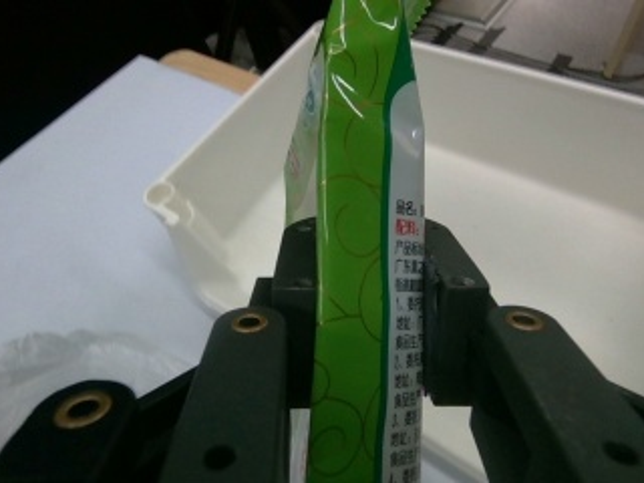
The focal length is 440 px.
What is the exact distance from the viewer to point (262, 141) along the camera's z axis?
0.32 meters

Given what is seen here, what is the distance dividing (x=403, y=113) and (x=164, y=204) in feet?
0.67

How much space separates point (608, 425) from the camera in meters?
0.05

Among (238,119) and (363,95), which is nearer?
(363,95)

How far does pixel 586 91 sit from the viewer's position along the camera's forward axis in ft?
0.81

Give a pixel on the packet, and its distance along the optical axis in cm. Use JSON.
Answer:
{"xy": [361, 250], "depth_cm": 7.9}

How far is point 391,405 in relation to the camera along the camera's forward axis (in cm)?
7.9

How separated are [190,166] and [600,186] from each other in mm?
266

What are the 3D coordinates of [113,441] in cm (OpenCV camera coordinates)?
(-2.5, 2.4, 5.3)

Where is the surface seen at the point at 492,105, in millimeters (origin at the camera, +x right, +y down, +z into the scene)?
(114, -91, 289)

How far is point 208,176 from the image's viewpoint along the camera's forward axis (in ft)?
0.95

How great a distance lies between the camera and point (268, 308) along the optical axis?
76 millimetres

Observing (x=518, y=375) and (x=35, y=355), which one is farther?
(x=35, y=355)

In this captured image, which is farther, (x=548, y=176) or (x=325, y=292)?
(x=548, y=176)

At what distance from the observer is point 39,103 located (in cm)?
106.1

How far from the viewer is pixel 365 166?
0.08 m

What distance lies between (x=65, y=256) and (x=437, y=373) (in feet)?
1.16

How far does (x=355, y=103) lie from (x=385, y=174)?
0.54 inches
